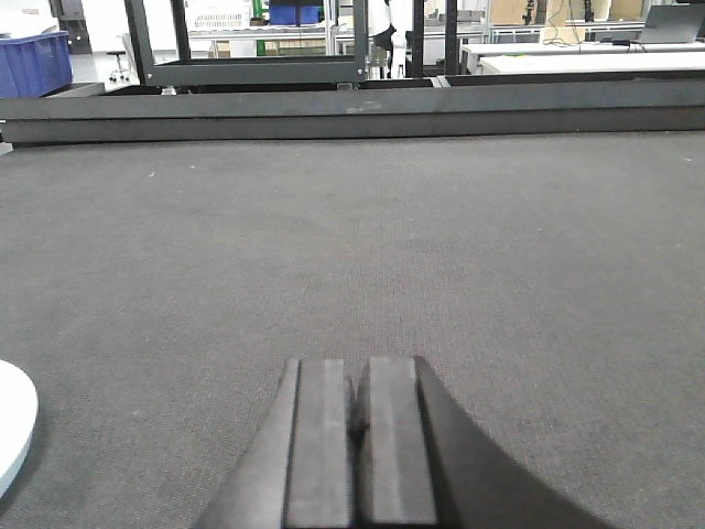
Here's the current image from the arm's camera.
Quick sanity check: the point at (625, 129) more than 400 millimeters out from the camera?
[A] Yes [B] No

[A]

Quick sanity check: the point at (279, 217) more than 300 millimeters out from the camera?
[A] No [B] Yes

[B]

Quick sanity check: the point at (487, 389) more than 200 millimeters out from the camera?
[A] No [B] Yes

[B]

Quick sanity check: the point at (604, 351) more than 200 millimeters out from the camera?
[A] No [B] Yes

[B]

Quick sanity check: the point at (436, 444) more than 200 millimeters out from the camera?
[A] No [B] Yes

[A]

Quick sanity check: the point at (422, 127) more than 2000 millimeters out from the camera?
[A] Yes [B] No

[B]

